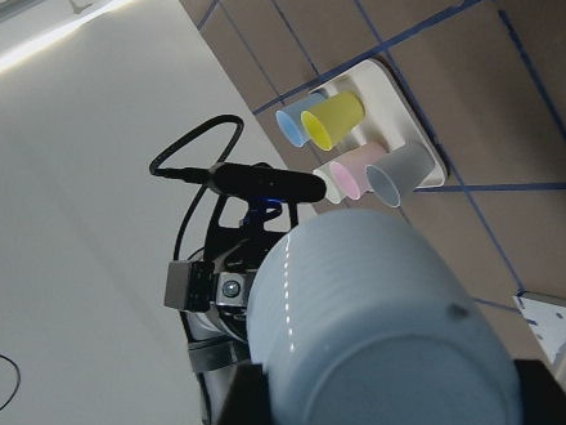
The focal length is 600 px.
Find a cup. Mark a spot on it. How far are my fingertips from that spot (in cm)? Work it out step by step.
Where the fingertips would meet: pixel (387, 390), depth ≈ 16.0 cm
Cup: pixel (328, 122), depth ≈ 94.9 cm
Forward = object depth − fingertip depth = 94.9 − 16.0 = 78.9 cm
Right of the fingertips ≈ -3.5 cm
Down from the fingertips ≈ -14.1 cm
Straight-line distance = √(forward² + right² + down²) = √(78.9² + (-3.5)² + (-14.1)²) = 80.2 cm
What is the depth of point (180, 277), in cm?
35.4
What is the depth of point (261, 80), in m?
1.285
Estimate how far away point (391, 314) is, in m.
0.128
